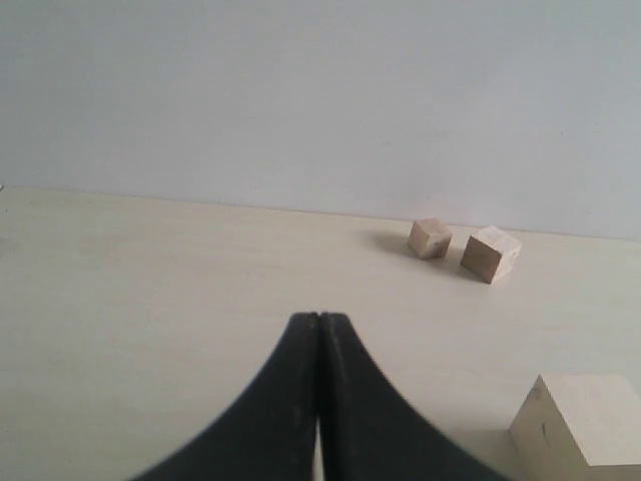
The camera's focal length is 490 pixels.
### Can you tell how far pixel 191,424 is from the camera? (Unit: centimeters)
The depth is 42.9 cm.

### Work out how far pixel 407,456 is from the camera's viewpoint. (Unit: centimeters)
That's 6.4 cm.

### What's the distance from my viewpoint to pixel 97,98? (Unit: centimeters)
Estimated at 62.8 cm.

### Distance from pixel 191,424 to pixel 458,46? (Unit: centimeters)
Straight line: 51.0 cm.

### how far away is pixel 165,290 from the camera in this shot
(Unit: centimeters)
That's 56.2 cm.

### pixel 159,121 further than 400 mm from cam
yes

